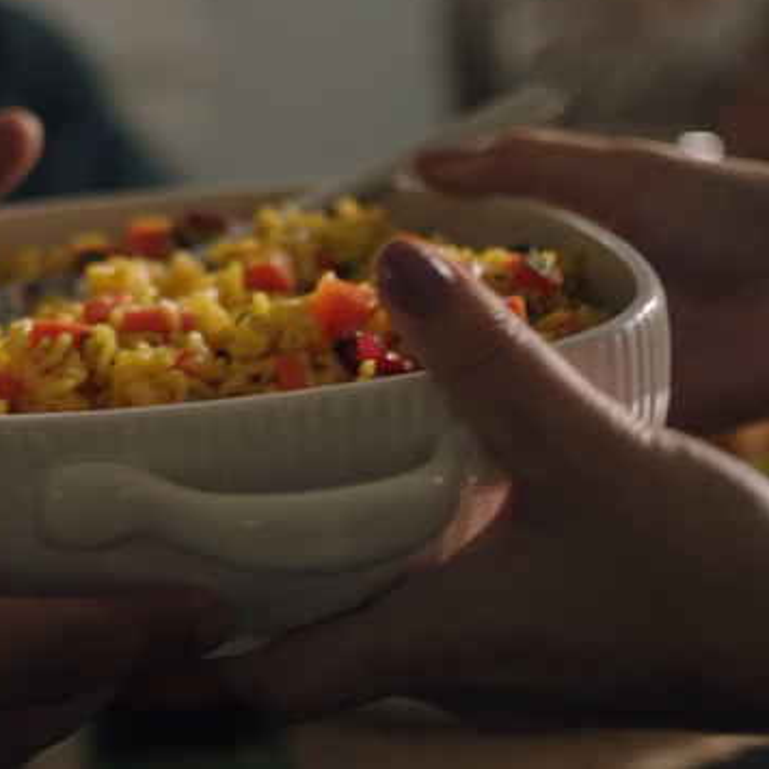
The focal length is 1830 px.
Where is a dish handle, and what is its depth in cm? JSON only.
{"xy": [266, 517], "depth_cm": 44.0}
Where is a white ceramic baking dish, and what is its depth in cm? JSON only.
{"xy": [180, 467], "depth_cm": 44.9}
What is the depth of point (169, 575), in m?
0.46
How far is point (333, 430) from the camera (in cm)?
44.9
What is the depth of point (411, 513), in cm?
44.6
